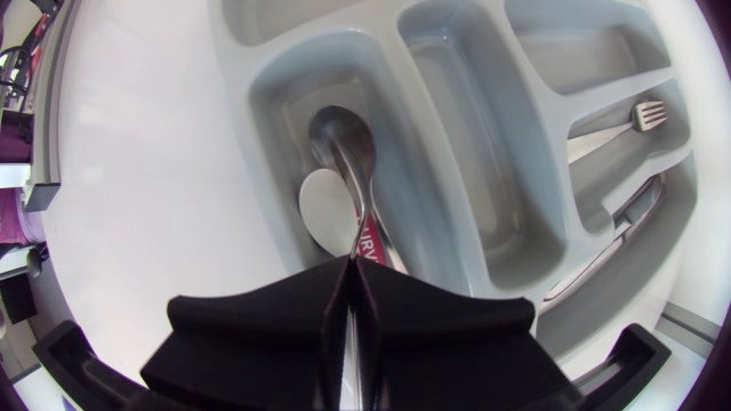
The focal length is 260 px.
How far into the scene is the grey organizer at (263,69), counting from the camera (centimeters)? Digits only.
9.3
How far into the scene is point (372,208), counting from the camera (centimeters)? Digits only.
11.7
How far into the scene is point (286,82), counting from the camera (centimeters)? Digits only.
11.1
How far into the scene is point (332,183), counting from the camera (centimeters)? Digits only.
11.2
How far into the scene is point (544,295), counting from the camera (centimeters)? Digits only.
8.6
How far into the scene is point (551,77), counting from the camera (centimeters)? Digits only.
12.0
